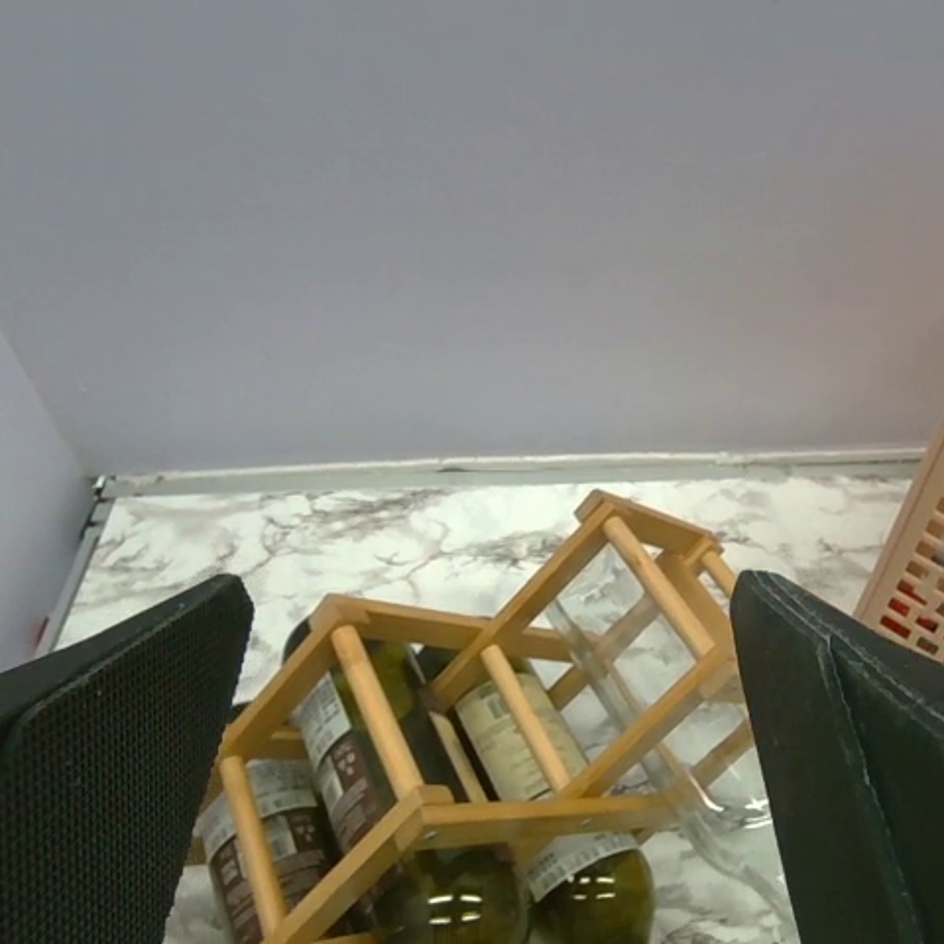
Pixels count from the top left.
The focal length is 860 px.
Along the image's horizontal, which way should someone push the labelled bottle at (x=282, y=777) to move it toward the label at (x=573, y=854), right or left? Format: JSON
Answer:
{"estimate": "right"}
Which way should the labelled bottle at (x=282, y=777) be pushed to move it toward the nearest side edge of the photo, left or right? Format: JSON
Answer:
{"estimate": "left"}
